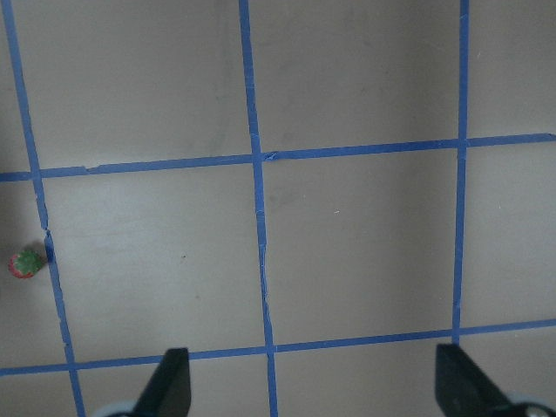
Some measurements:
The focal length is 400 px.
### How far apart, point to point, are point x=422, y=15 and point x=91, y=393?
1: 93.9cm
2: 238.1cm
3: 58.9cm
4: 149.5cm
3

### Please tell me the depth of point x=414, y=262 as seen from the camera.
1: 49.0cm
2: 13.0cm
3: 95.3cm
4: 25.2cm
1

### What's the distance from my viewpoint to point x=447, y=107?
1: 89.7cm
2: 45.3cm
2

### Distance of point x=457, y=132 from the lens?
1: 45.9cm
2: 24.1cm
1

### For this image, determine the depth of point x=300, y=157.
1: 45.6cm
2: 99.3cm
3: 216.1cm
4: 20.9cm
1

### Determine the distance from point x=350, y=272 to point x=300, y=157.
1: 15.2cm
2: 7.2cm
1

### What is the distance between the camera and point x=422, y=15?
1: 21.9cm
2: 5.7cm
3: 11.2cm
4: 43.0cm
4

